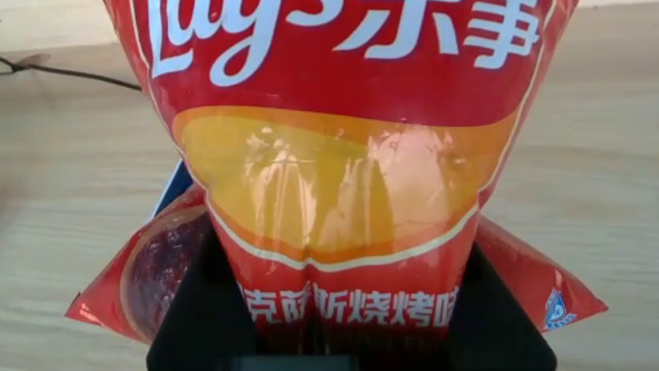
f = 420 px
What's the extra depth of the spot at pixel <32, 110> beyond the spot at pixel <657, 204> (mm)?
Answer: 149 millimetres.
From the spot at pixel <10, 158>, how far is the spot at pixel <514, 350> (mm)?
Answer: 402 millimetres.
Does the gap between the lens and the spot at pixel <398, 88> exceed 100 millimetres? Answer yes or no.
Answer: No.
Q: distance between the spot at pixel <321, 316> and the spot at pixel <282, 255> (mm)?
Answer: 13 millimetres.
